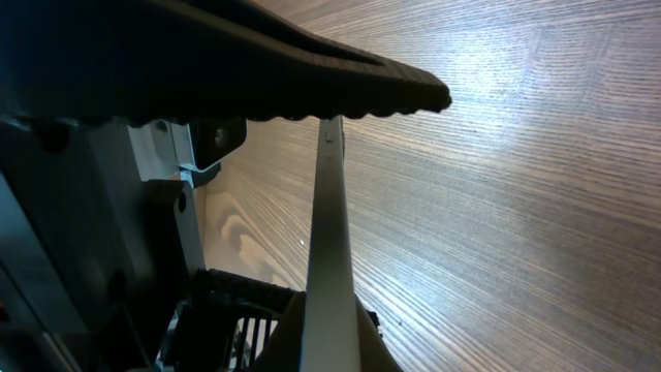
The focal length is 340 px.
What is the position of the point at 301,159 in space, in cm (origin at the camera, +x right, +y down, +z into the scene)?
(-3.4, -3.3, 43.6)

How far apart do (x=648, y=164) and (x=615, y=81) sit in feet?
0.159

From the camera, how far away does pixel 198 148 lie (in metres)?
0.150

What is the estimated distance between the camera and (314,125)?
1.339 feet

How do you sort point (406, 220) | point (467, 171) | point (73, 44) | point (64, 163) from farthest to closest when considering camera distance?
point (406, 220) → point (467, 171) → point (64, 163) → point (73, 44)

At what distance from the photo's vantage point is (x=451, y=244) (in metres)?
0.265

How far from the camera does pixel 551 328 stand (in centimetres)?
21.0

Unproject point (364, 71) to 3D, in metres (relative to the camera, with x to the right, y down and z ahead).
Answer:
(0.007, -0.021, 0.062)

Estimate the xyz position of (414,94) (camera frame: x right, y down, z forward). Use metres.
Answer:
(0.018, -0.019, 0.069)

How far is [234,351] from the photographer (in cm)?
13.3

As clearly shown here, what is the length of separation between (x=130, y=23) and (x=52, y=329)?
0.064 metres

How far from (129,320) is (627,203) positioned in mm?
237

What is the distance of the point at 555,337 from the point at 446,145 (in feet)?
0.486

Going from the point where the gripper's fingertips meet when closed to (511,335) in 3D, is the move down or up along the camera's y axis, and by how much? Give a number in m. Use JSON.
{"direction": "down", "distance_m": 0.069}

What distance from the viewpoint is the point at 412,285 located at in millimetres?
297

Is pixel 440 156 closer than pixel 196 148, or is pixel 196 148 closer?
pixel 196 148

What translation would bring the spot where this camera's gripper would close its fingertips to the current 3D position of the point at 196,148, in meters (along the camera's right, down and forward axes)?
(-0.058, -0.051, 0.054)

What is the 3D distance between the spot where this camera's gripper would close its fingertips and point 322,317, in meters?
0.028

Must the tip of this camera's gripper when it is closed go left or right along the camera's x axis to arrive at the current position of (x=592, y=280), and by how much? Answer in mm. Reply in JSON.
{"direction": "right", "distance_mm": 154}

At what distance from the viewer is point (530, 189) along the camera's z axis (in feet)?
0.715

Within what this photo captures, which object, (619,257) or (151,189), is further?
(619,257)

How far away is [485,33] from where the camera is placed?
0.238 m

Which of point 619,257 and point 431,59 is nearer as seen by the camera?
point 619,257

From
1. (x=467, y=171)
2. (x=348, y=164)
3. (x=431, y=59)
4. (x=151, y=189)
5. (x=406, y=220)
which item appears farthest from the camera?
(x=348, y=164)

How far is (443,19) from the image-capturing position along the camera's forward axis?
265 millimetres

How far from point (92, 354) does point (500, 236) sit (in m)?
0.235
